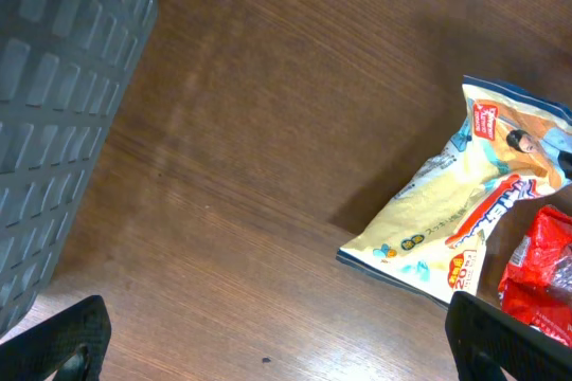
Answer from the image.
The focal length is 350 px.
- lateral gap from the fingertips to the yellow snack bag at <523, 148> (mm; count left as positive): -169
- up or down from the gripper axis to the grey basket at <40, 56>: up
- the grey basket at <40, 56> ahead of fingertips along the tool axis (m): 0.099
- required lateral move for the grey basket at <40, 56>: left
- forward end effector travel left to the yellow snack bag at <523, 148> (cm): 15.4
